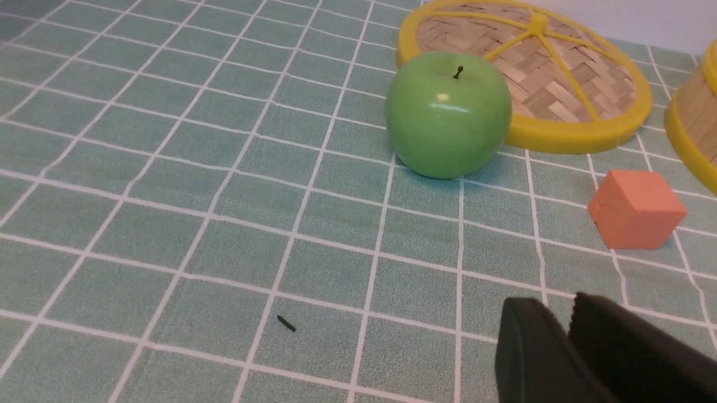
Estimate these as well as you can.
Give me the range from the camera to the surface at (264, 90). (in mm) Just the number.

369

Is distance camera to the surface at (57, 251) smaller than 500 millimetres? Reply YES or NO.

YES

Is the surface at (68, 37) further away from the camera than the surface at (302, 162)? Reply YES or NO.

YES

